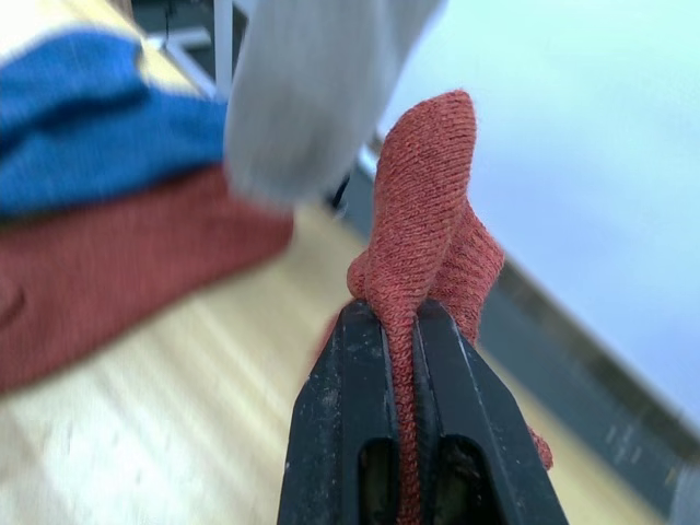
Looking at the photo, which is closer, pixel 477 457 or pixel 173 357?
pixel 477 457

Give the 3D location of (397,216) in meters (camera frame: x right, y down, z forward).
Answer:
(0.009, -0.009, 0.084)

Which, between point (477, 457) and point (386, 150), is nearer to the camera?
point (477, 457)

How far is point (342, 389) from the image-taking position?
0.211ft

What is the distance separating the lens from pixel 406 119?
0.300ft

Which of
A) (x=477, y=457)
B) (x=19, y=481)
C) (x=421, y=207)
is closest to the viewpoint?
(x=477, y=457)

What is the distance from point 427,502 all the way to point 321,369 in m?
0.03

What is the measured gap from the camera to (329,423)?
0.201 ft

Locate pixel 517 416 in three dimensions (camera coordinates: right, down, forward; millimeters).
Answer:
(25, 23, 62)

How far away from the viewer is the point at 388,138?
0.09 m

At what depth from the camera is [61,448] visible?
210mm

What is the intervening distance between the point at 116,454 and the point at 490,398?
0.722 feet

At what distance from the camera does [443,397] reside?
63 millimetres

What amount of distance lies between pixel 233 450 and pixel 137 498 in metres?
0.05

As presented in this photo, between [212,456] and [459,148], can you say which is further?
[212,456]

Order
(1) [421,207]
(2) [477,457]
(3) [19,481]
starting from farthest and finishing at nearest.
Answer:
(3) [19,481] → (1) [421,207] → (2) [477,457]

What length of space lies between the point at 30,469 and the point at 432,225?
0.767 feet

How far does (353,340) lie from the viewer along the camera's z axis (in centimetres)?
7.3

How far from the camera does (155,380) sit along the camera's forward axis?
0.24 m

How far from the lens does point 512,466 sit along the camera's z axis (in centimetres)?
5.6

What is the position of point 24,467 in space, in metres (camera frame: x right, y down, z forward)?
(-0.156, 0.098, 0.203)

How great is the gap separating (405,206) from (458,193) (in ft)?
0.04

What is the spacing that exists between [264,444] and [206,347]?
0.07 meters
